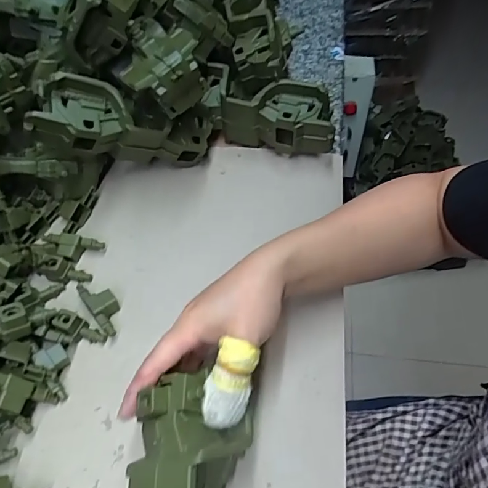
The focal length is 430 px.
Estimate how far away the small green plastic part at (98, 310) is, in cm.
39.9
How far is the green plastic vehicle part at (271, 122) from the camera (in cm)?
49.4
